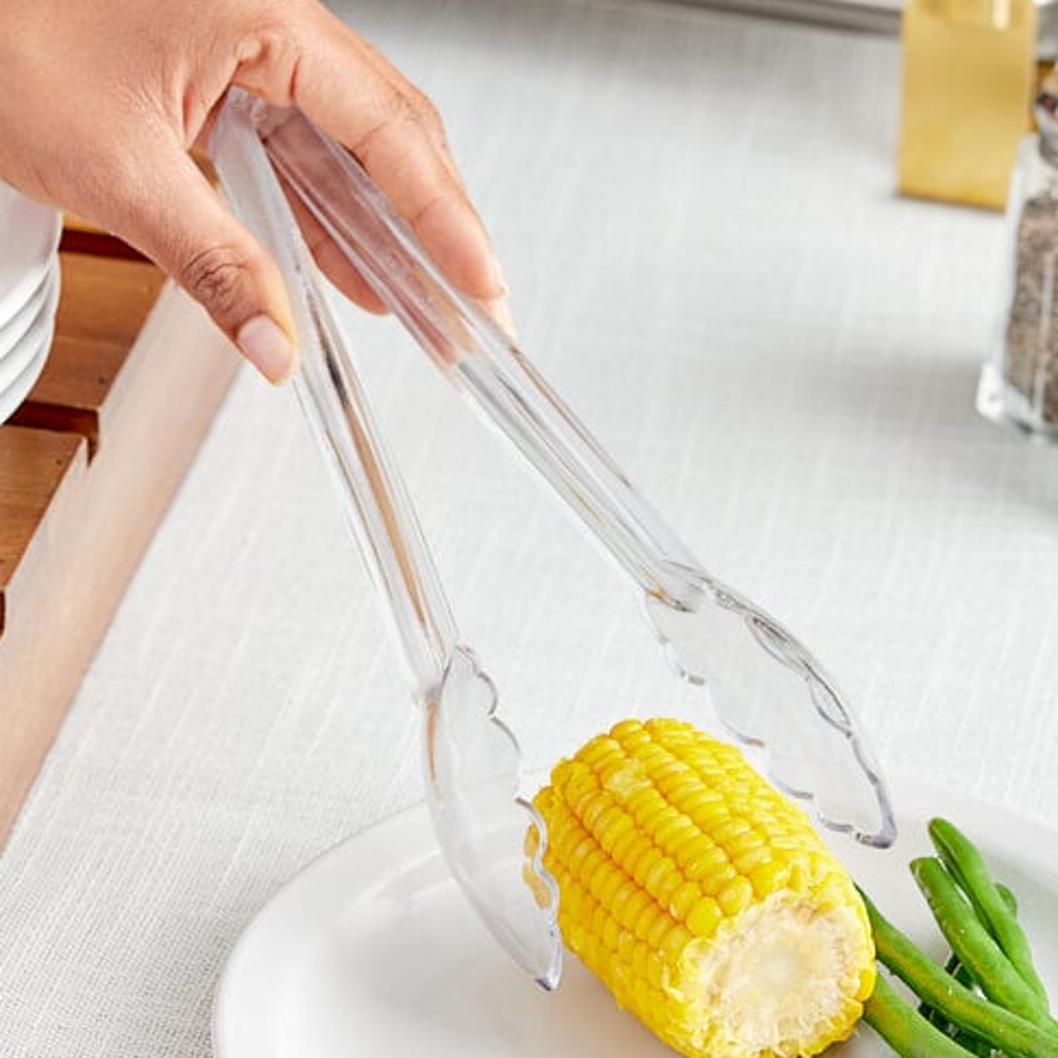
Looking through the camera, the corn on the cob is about 0.848 metres away.
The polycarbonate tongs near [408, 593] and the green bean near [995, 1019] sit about 0.156 metres from each other.
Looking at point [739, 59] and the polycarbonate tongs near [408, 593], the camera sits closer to the polycarbonate tongs near [408, 593].
